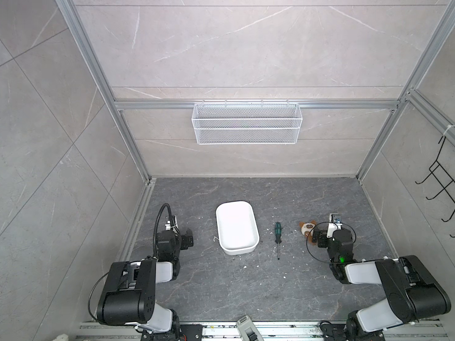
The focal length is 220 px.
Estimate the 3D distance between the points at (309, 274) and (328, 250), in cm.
15.3
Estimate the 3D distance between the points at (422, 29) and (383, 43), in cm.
12.6
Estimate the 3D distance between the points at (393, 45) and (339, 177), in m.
0.633
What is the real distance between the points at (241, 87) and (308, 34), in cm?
28.9
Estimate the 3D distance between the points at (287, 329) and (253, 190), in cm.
64.4
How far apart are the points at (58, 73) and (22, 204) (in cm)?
41.0
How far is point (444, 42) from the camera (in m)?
0.756
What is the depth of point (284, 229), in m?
1.022
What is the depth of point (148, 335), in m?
0.633
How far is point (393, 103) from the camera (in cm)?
93.8
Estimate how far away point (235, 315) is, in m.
0.797
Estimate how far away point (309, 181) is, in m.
1.213
